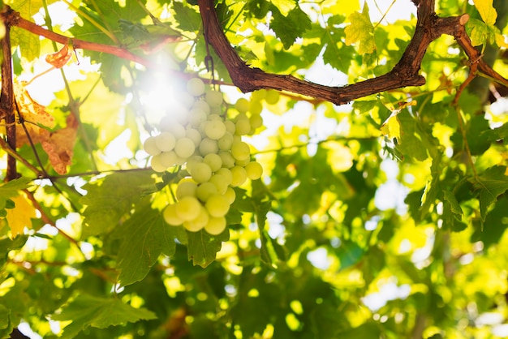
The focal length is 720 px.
The segment joining the grape bunch at pixel [205, 156] and the grape leaf at pixel [144, 243] has a length of 7.4 inches.
From the lens, the yellow leaf at pixel [20, 215] is about 36.0 inches away.
Point [146, 251] is farther from the camera than the grape bunch at pixel [205, 156] by 5.0 inches.
